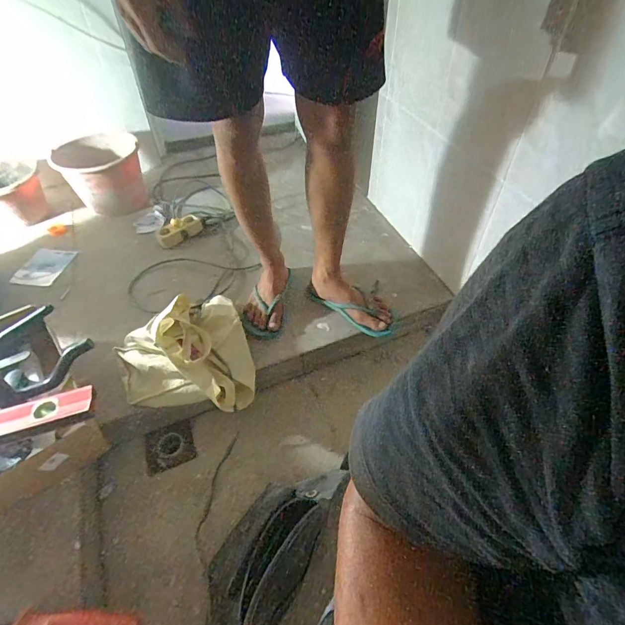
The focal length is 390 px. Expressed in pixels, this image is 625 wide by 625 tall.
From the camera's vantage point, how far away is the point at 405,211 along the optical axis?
4.152ft

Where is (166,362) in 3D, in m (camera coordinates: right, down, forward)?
(-0.319, 0.110, 0.841)

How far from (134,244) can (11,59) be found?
64.7 cm

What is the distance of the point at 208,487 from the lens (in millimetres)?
818

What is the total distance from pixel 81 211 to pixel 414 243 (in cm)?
118.2

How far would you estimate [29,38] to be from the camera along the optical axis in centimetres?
114.0

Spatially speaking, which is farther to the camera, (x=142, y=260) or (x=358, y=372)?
(x=142, y=260)

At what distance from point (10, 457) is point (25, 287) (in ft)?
1.986

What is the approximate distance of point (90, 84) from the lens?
127.5cm

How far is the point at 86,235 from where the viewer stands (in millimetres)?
1267

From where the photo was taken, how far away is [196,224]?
1217mm

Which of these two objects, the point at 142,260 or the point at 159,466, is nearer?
the point at 159,466

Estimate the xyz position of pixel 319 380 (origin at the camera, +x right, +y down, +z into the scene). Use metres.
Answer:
(0.018, 0.167, 0.953)

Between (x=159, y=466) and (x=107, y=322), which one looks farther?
(x=107, y=322)

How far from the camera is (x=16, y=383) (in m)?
0.787

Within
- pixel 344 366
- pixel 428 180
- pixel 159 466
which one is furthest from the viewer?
pixel 428 180

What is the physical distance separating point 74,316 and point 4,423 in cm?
46.8

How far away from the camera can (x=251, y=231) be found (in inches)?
37.34

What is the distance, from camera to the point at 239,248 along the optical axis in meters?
1.195

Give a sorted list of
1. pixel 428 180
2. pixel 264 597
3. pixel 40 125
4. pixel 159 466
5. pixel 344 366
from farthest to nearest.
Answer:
pixel 40 125, pixel 428 180, pixel 344 366, pixel 159 466, pixel 264 597

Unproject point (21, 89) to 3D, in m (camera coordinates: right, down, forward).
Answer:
(-0.912, -0.700, 1.211)

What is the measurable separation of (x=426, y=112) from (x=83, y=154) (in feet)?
3.674

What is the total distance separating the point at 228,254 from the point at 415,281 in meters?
0.547
